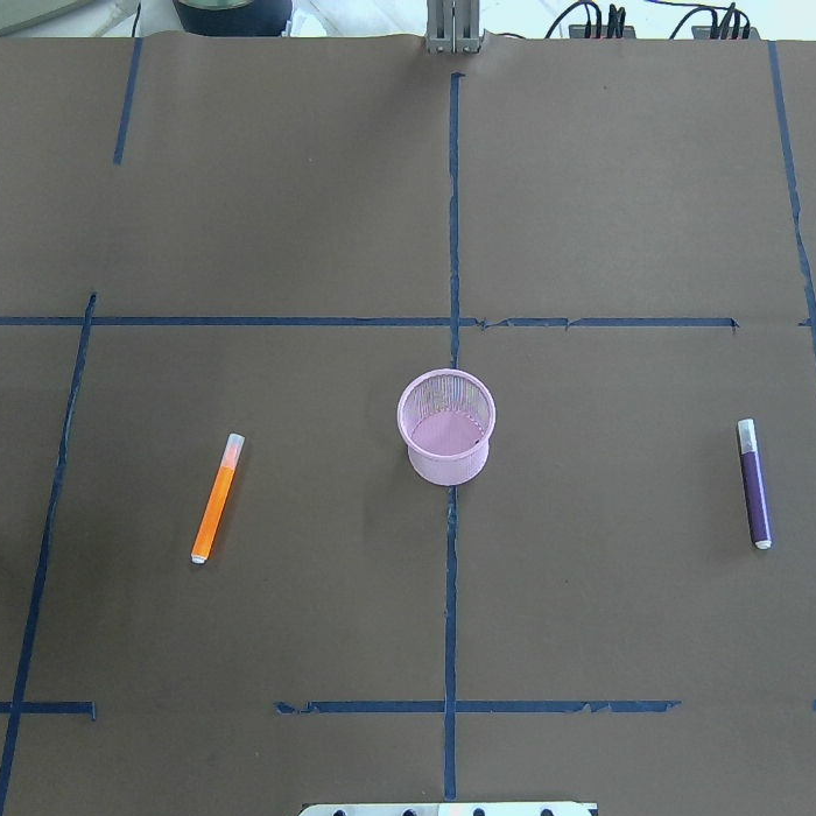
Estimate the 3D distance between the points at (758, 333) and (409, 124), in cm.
48.1
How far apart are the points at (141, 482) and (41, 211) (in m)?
0.363
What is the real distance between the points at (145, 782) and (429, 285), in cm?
56.8
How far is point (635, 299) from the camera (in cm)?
90.8
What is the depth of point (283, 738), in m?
0.745
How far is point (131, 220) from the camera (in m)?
0.940
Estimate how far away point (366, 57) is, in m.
1.033
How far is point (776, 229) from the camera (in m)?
0.943
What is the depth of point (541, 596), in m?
0.796
